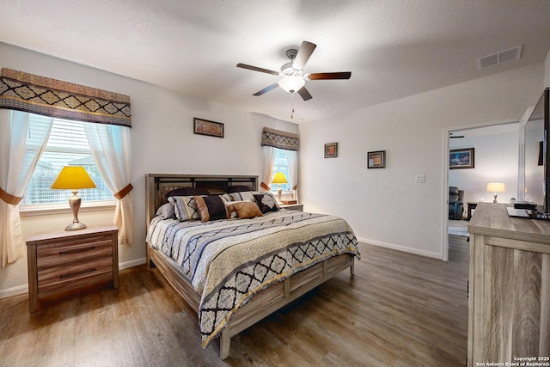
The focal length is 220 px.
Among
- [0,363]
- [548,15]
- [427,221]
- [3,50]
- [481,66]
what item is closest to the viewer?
[0,363]

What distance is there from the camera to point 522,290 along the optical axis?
1008 mm

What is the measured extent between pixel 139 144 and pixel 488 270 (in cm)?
378

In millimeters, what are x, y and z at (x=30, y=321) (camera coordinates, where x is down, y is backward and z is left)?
(1205, -1886, 2130)

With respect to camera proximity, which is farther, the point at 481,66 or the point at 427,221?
the point at 427,221

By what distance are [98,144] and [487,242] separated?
12.5 feet

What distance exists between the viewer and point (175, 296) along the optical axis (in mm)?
2346

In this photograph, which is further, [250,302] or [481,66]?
[481,66]

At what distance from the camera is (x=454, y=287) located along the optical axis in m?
2.50

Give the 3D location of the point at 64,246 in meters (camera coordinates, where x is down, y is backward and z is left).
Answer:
(0.63, -2.18, 2.12)

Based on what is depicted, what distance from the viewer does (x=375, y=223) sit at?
4117 millimetres

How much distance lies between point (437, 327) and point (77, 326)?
305cm

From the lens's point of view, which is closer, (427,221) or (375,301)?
(375,301)

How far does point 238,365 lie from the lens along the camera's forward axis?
1467 mm

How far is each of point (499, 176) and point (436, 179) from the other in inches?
178

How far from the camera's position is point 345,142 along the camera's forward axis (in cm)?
454

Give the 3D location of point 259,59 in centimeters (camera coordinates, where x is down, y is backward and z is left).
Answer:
(-144, -252, 19)

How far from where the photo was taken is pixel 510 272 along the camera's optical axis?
103cm

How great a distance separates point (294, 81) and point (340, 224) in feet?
5.70

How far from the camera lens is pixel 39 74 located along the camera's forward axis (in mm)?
2441

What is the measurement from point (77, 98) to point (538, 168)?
14.3ft

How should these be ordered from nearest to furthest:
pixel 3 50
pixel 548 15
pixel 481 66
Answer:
pixel 548 15
pixel 3 50
pixel 481 66

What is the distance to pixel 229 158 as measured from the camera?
164 inches
